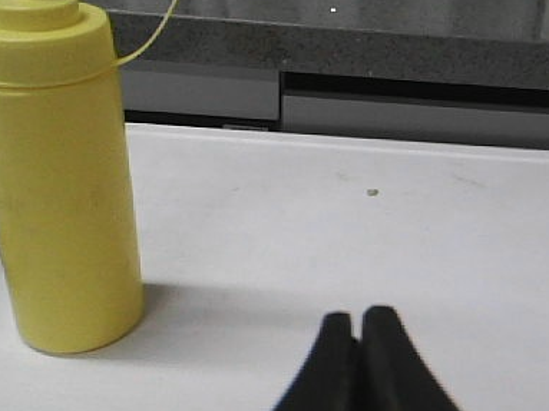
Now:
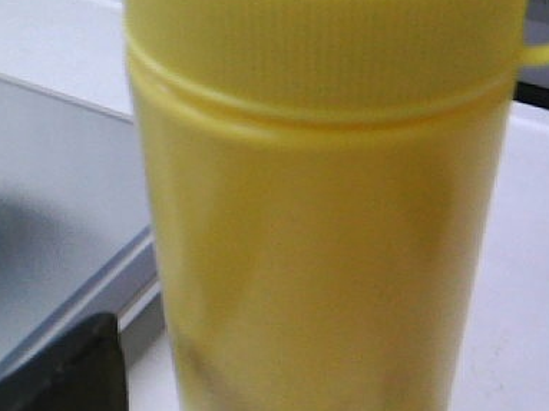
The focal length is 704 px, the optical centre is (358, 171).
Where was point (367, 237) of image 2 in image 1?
[70, 128]
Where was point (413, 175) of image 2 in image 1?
[81, 103]
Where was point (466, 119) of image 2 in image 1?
[96, 82]
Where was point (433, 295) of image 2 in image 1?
[104, 155]
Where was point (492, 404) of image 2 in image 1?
[179, 263]
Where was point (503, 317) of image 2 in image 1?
[184, 228]
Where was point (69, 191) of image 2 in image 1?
out of view
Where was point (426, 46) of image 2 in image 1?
[74, 58]
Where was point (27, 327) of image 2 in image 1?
out of view
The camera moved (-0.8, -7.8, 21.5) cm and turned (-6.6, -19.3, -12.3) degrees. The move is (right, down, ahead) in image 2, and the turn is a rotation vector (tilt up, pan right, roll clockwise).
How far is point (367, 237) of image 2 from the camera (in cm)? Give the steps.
Same point in image 1: (70, 128)
Lens distortion: small
Without the rotation = (70, 128) rotated by (6.6, 19.3, 12.3) degrees = (341, 19)
Parallax in y = 19 - 237 = -218 px
Pixels from centre = 19 - 171 = -152 px
Depth = (focal length * move down - pixels from centre * move ahead) / parallax = (704 * (-7.8) - (-152) * 21.5) / (-218) = (-5491.2 - (-3268)) / (-218) = -2223.2 / (-218) = 10.2 cm
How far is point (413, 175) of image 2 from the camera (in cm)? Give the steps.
Same point in image 1: (81, 103)
Lens distortion: small
Without the rotation = (81, 103) rotated by (6.6, 19.3, 12.3) degrees = (355, -4)
Parallax in y = -4 - 175 = -179 px
Pixels from centre = -4 - 171 = -175 px
Depth = (focal length * move down - pixels from centre * move ahead) / parallax = (704 * (-7.8) - (-175) * 21.5) / (-179) = (-5491.2 - (-3762.5)) / (-179) = -1728.7 / (-179) = 9.7 cm
